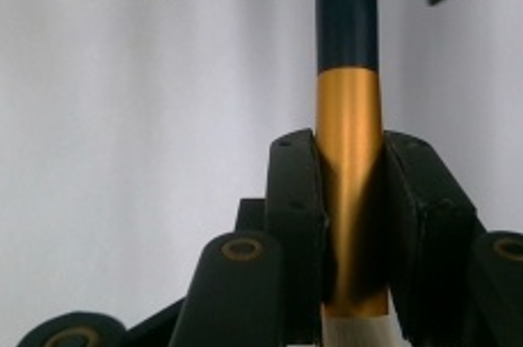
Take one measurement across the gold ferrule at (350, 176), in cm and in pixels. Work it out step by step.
Physical size ≈ 4.7 cm
Edge pixels: (347, 69), (354, 315)
Apparent size = √((354 − 347)² + (315 − 69)²) = 246 px
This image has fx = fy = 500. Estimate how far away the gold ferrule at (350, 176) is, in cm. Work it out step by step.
Distance from the camera = focal length × physical size ÷ apparent size = 500 × 4.7 ÷ 246 = 9.6 cm
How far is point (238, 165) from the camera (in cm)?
20.0
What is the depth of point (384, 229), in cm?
9.4
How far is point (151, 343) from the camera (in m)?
0.067
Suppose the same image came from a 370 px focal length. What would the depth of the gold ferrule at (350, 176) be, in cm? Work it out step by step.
Distance from the camera = focal length × physical size ÷ apparent size = 370 × 4.7 ÷ 246 = 7.1 cm
